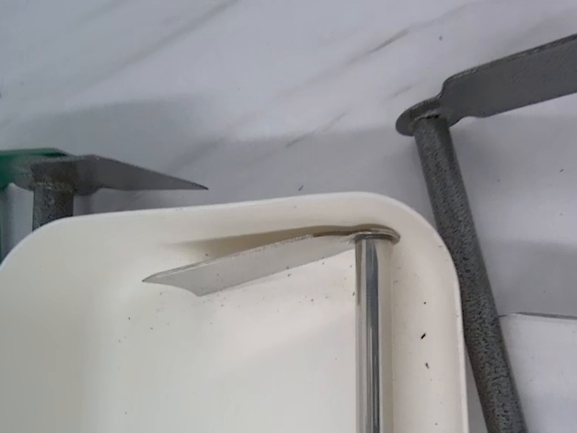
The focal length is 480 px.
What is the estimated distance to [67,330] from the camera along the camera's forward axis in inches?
13.33

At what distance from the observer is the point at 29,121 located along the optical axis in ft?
1.445

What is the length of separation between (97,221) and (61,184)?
0.095m

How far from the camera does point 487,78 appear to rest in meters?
0.244

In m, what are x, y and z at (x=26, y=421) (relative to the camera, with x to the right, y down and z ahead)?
(-0.145, 0.113, 0.317)

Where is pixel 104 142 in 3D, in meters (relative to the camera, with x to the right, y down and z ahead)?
(-0.126, -0.047, 0.408)

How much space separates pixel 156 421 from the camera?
0.330 meters

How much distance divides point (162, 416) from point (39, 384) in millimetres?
69

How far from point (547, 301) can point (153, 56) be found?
32.9 centimetres

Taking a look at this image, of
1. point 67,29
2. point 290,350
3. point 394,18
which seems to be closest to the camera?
point 290,350

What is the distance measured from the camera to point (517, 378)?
250 millimetres

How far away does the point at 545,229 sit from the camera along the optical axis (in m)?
0.264

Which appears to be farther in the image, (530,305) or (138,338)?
(138,338)

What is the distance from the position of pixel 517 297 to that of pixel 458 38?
6.61 inches

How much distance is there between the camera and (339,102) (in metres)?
0.342

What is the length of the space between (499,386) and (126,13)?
377 millimetres

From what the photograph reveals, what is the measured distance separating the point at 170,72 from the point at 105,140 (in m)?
0.067

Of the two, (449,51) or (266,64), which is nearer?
(449,51)

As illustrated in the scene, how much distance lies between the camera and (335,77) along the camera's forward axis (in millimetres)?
348

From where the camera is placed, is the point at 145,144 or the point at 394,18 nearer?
the point at 394,18

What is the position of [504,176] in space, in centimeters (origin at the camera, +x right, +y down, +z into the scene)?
(13.4, -2.4, 28.2)

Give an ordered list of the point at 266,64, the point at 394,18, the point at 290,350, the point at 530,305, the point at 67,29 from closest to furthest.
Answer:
1. the point at 530,305
2. the point at 290,350
3. the point at 394,18
4. the point at 266,64
5. the point at 67,29

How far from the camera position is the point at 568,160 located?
269 millimetres
